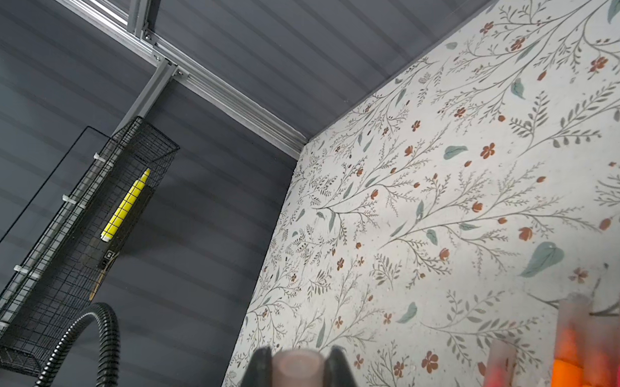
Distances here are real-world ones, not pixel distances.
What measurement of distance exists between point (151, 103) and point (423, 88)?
0.561 m

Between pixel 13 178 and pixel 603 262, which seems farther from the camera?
pixel 13 178

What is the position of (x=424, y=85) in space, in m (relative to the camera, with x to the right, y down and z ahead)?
(0.171, -0.153, 0.507)

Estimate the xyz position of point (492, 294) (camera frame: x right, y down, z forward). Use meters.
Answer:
(0.147, 0.076, 0.283)

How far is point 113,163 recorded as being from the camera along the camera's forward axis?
649 mm

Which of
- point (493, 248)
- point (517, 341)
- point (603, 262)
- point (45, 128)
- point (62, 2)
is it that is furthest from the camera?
point (62, 2)

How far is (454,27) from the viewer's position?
0.541 metres

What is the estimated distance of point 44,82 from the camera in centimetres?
63.7

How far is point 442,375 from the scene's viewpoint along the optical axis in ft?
0.948

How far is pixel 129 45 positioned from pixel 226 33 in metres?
0.237

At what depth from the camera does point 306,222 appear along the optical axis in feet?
2.100

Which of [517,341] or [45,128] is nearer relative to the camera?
[517,341]

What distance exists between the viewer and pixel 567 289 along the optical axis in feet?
0.788

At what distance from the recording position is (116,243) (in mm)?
507

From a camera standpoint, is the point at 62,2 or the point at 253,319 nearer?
the point at 253,319

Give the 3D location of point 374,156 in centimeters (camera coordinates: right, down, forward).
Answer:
(10.1, -5.6, 54.0)

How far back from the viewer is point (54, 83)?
646 millimetres

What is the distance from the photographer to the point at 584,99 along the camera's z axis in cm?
28.9

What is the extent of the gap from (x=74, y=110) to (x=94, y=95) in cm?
4.9

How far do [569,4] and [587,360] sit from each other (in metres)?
0.324

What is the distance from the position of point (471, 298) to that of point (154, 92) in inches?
27.98

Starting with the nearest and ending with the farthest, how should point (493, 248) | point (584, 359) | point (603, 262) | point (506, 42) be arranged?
point (584, 359) → point (603, 262) → point (493, 248) → point (506, 42)

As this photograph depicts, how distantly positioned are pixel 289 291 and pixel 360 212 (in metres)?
0.183
